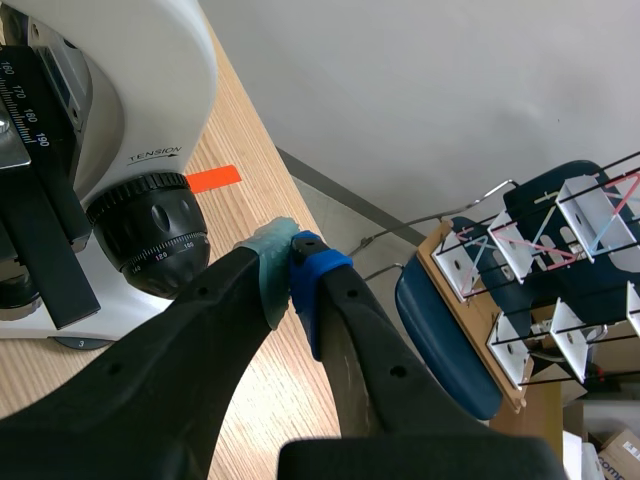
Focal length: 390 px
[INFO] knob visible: True.
